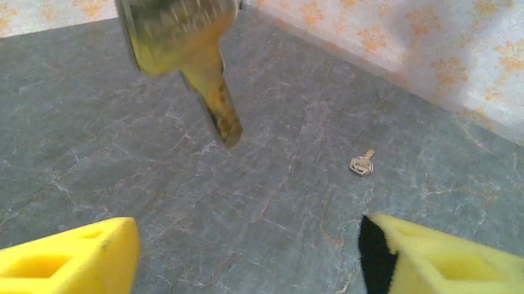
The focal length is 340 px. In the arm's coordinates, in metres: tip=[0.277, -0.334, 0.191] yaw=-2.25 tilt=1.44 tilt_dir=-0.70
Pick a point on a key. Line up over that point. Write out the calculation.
Key: at (175, 25)
Going straight down, the gripper lands at: (247, 233)
Error right in the picture ≈ -0.022 m
Error up in the picture ≈ 0.004 m
Picture right, in the arm's axes = (cos(yaw), sin(yaw)) = (cos(-2.25), sin(-2.25)) = (-0.628, -0.778)
Picture up, in the arm's axes = (-sin(yaw), cos(yaw)) = (0.778, -0.628)
Move = error right × picture right + error up × picture up = -0.022 × (-0.628, -0.778) + 0.004 × (0.778, -0.628) = (0.017, 0.015) m
New position = tip + move = (0.277, -0.334) + (0.017, 0.015) = (0.294, -0.319) m
Distance to move = √(0.017² + 0.015²) = 0.023 m
Lined up already (within 0.02 m)? 0.023 ≥ 0.02, so no
